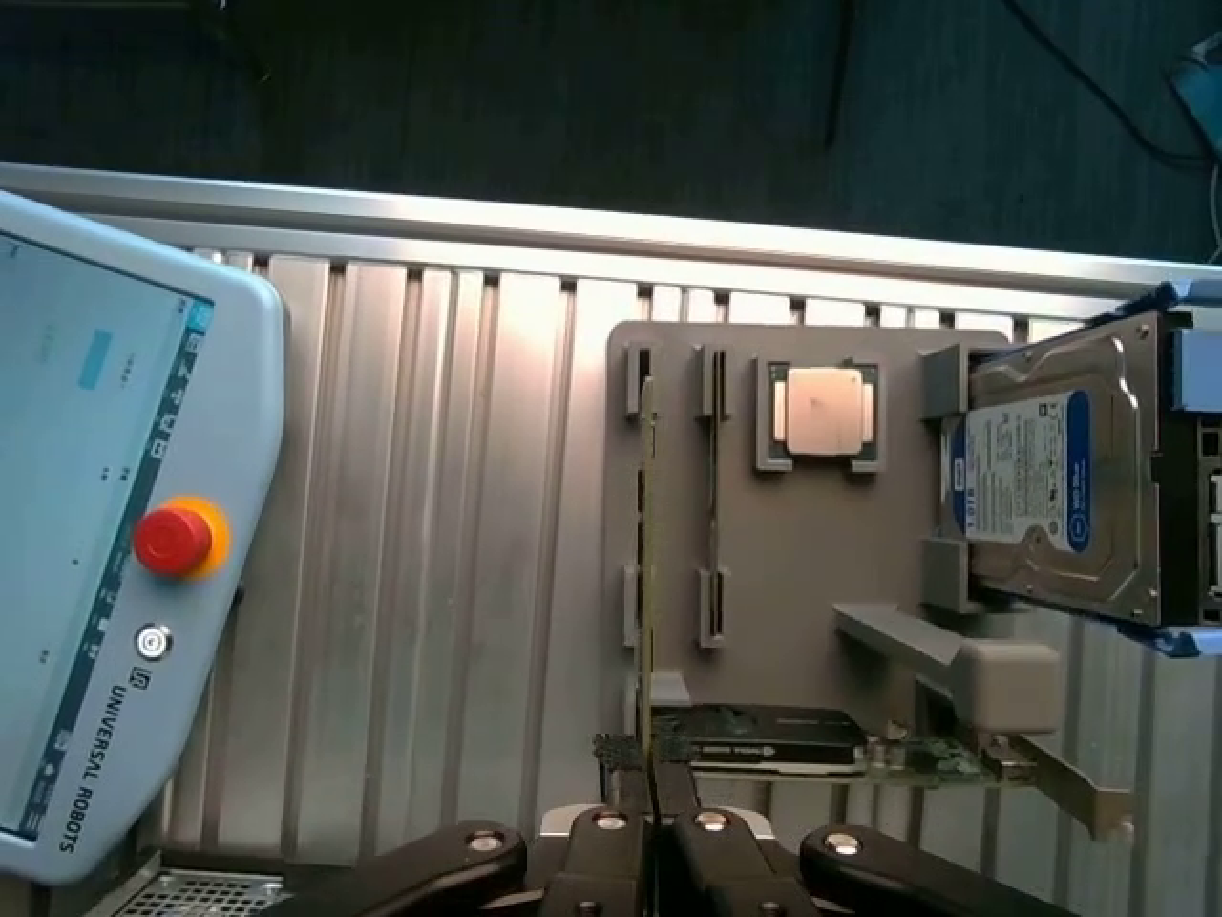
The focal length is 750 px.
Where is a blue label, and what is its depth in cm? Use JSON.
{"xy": [1079, 405], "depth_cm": 27.1}
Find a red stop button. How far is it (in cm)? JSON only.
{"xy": [172, 543], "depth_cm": 32.0}
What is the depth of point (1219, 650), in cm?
22.3
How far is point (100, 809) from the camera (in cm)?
33.9
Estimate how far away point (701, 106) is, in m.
1.26
